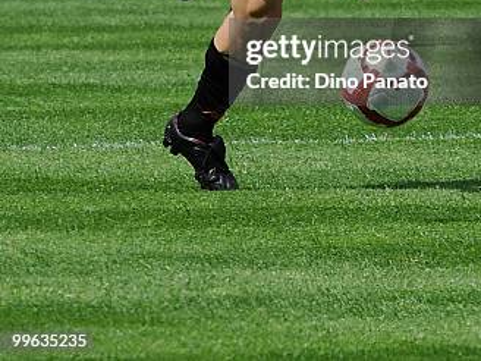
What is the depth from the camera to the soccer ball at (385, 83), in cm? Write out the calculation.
Opposite edges: (387, 39), (387, 128)
Physical span across the view ~ 28.5 cm
Span in the image = 128 - 39 = 89 px
Focal length ~ 4850 px
Distance from the camera = focal length * physical span / span in the image = 4850 * 28.5 / 89 = 1553.1 cm
